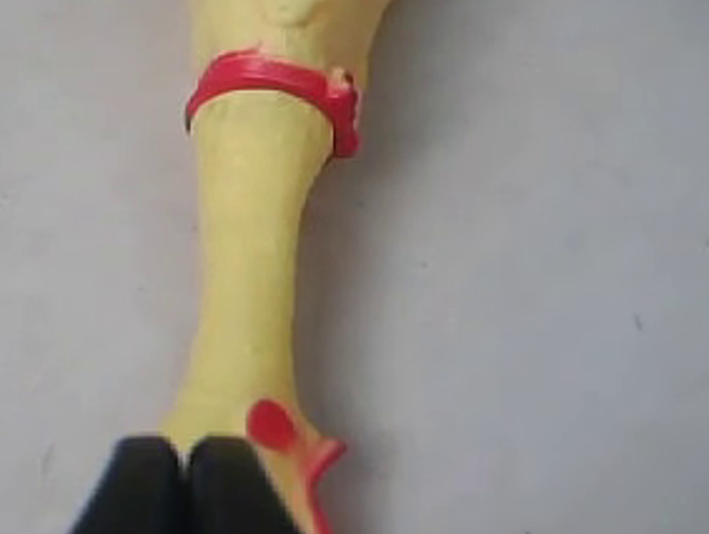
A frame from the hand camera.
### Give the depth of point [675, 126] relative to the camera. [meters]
0.428 m.

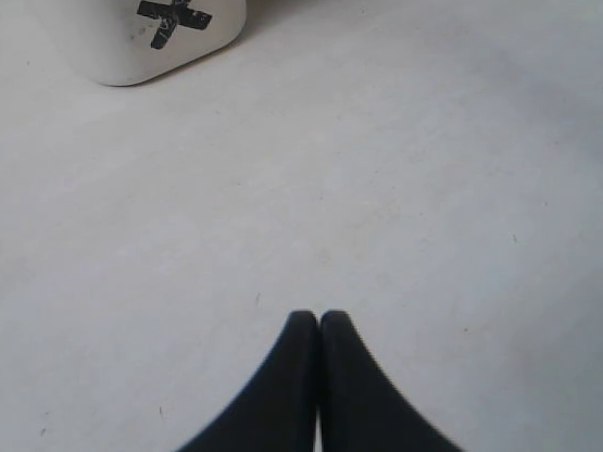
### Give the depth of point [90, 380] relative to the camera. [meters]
0.315 m.

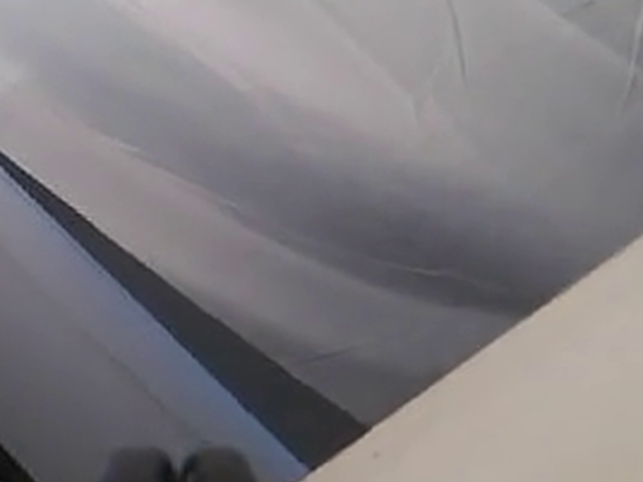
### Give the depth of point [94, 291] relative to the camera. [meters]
1.098 m.

